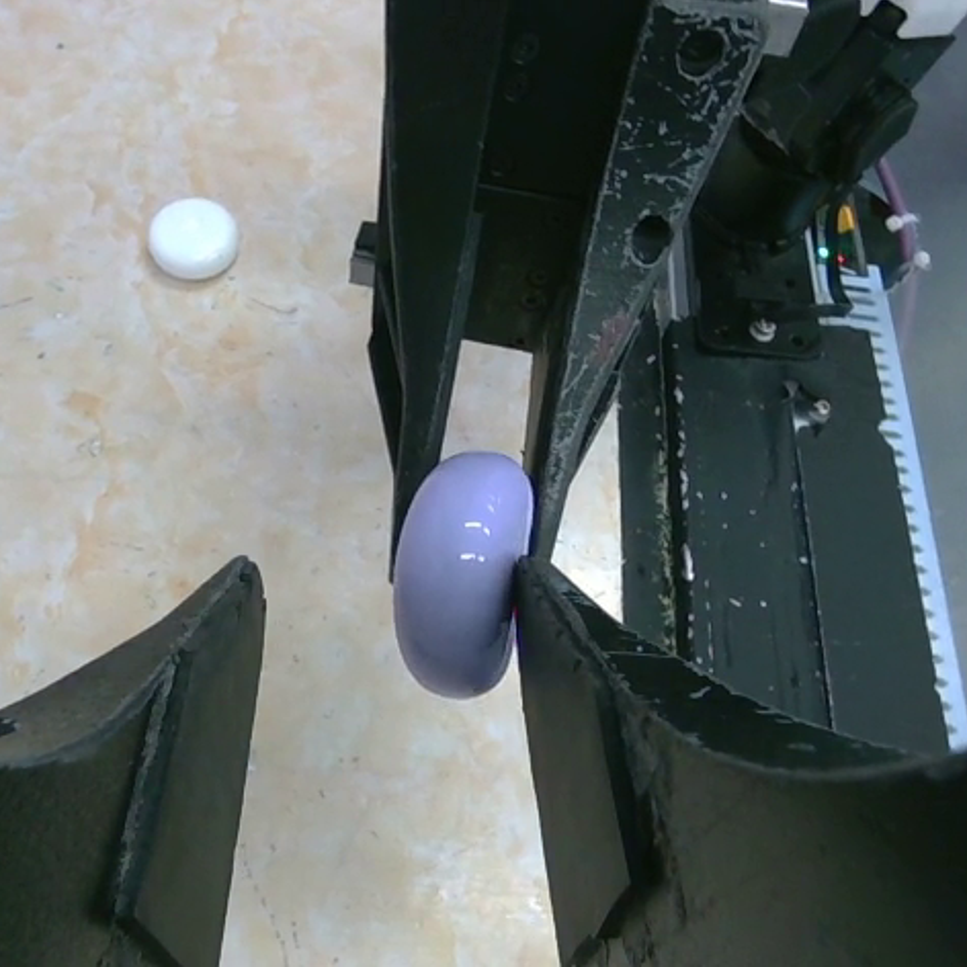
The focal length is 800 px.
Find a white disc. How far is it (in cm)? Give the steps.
Pixel: (195, 230)
Edges: (148, 239), (238, 239)
Size in the image = 238 − 148 = 90 px
True size ≈ 4.8 cm
Depth = focal length × true size ÷ size in the image = 800 × 4.8 ÷ 90 = 42.7 cm
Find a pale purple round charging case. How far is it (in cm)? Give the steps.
Pixel: (464, 541)
Edges: (440, 693), (476, 454)
Size in the image = √((476 − 440)² + (693 − 454)²) = 242 px
True size ≈ 4.7 cm
Depth = focal length × true size ÷ size in the image = 800 × 4.7 ÷ 242 = 15.5 cm
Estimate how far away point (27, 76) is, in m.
0.500
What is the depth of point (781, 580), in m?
0.386
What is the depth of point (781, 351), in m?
0.434
